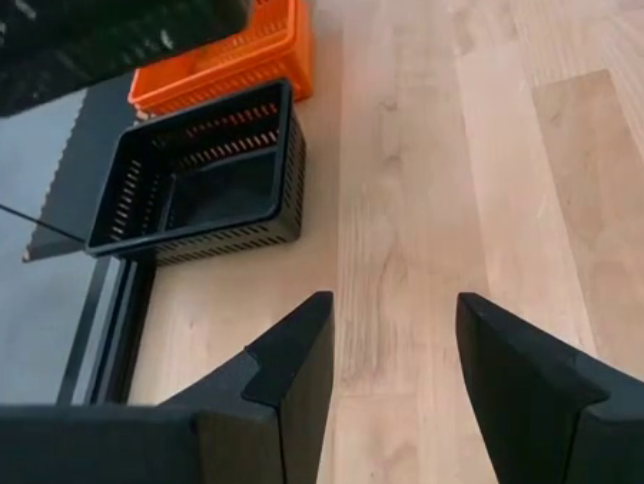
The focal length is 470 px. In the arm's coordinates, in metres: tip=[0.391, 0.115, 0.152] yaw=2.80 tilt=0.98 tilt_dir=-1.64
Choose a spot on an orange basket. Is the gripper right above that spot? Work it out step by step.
Orange basket: at (264, 55)
Spot straight below the gripper: (490, 436)
Gap right in the picture ≈ -0.114 m
Gap up in the picture ≈ 0.265 m
Picture right, in the arm's axes = (cos(yaw), sin(yaw)) = (cos(2.80), sin(2.80)) = (-0.942, 0.335)
Picture up, in the arm's axes = (-sin(yaw), cos(yaw)) = (-0.335, -0.942)
Move = gap right × picture right + gap up × picture up = -0.114 × (-0.942, 0.335) + 0.265 × (-0.335, -0.942) = (0.019, -0.288) m
Goal = tip + move = (0.391, 0.115) + (0.019, -0.288) = (0.410, -0.173) m
Length of the move = √(0.019² + (-0.288)²) = 0.289 m
Lined up (within 0.02 m)? 0.289 ≥ 0.02, so no
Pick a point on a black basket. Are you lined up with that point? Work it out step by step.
Black basket: at (202, 189)
Spot straight below the gripper: (490, 436)
Gap right in the picture ≈ -0.201 m
Gap up in the picture ≈ 0.204 m
Picture right, in the arm's axes = (cos(yaw), sin(yaw)) = (cos(2.80), sin(2.80)) = (-0.942, 0.335)
Picture up, in the arm's axes = (-sin(yaw), cos(yaw)) = (-0.335, -0.942)
Move = gap right × picture right + gap up × picture up = -0.201 × (-0.942, 0.335) + 0.204 × (-0.335, -0.942) = (0.121, -0.260) m
Goal = tip + move = (0.391, 0.115) + (0.121, -0.260) = (0.512, -0.145) m
Length of the move = √(0.121² + (-0.260)²) = 0.287 m
Lined up (within 0.02 m)? 0.287 ≥ 0.02, so no
